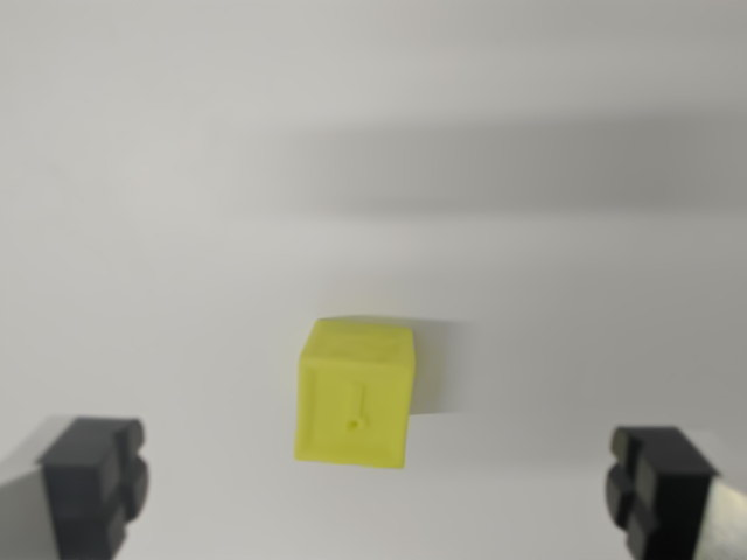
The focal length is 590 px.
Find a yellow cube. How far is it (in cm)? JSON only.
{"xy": [354, 394], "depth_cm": 27.9}
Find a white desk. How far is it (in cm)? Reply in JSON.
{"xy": [175, 175], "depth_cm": 30.4}
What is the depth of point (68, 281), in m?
0.322
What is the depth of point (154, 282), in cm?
32.0
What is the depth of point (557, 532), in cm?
35.4
